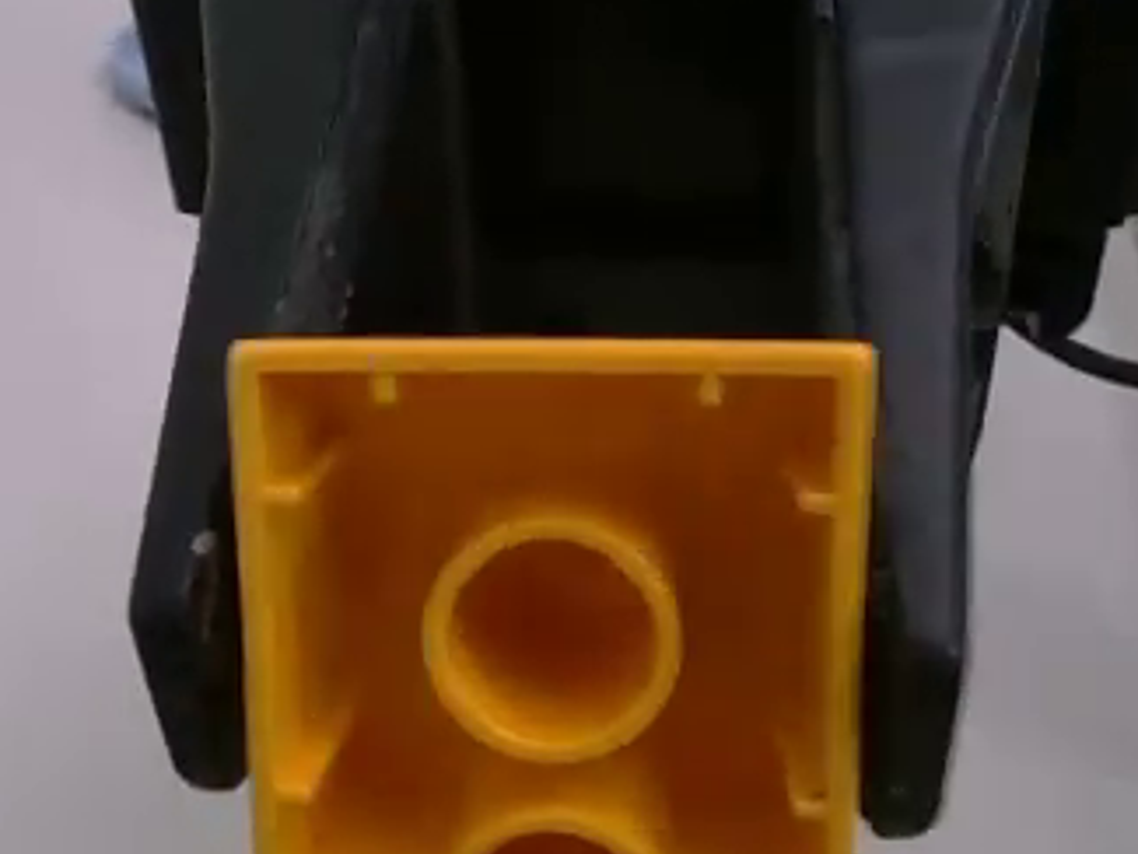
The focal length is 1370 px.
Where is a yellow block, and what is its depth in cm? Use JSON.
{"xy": [554, 572], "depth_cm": 7.7}
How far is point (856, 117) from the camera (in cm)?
9.2
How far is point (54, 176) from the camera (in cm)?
48.3
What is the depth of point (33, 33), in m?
0.558
